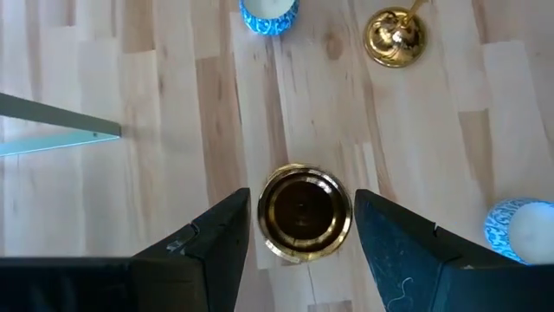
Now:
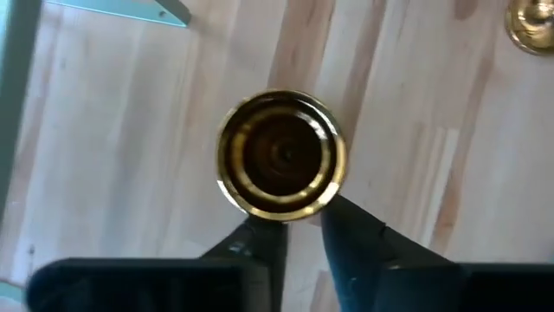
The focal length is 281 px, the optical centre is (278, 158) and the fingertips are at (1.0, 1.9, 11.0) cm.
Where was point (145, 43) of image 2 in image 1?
[88, 163]
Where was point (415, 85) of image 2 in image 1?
[321, 118]
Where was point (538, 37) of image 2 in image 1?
[395, 57]
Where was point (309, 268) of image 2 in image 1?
[298, 305]
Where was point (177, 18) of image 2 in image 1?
[109, 134]
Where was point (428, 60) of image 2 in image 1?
[323, 96]
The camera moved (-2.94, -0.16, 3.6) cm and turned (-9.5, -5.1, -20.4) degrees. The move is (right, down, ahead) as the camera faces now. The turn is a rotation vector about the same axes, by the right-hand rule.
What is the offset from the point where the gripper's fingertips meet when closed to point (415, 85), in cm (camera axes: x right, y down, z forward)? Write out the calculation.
Same point in image 1: (321, 118)
Lens distortion: small
Without the rotation = (321, 118) rotated by (9.5, 5.1, 20.4) degrees = (369, 92)
Parallax in x = 369 - 415 = -46 px
Pixels from centre = 369 - 278 = 91 px
Depth = (focal length * move right - pixels from centre * move ahead) / parallax = (281 * (-2.94) - 91 * 3.6) / (-46) = (-826.14 - 327.6) / (-46) = -1153.74 / (-46) = 25.1 cm
Right of the camera = (x - centre x) * depth / focal length = (415 - 278) * 25.1 / 281 = 12.2 cm
Down from the camera = (y - centre y) * depth / focal length = (85 - 158) * 25.1 / 281 = -6.5 cm
Offset = (right, down, depth) - fingertips = (12.2, -6.5, 25.1) - (1.0, 1.9, 11.0) = (11.2, -8.4, 14.1) cm
Between the fingers? no
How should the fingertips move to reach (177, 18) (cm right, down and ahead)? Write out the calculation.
Same point in image 1: (109, 134)
Lens distortion: small, but there's too little parallax to triangulate reliably
Depth by eye ~ 25.0 cm
Right of the camera ~ -9.1 cm
Down from the camera ~ -12.6 cm
Offset = (right, down, depth) - fingertips = (-9.1, -12.6, 25.0) - (1.0, 1.9, 11.0) = (-10.1, -14.5, 14.0) cm
Between the fingers? no
